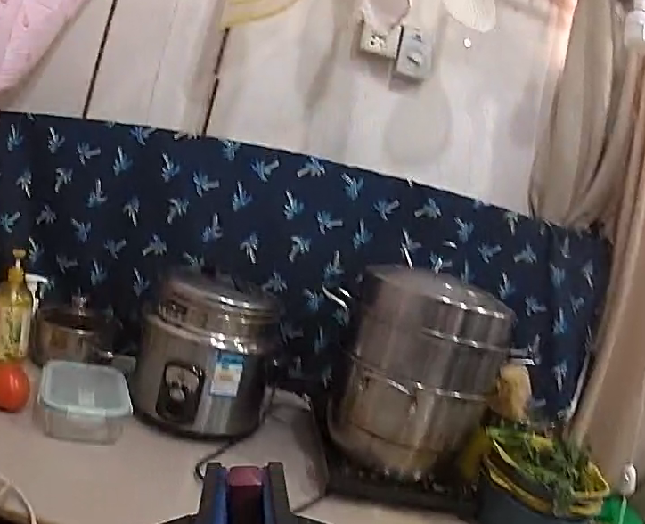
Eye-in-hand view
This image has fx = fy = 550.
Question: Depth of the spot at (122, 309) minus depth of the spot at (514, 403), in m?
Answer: about 0.177 metres

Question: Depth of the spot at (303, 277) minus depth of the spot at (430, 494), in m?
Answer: about 0.321 metres

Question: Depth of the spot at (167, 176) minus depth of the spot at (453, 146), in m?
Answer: about -0.192 metres

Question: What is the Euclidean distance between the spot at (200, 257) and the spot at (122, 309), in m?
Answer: about 0.218 metres

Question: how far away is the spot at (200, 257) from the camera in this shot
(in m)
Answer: about 1.138 metres

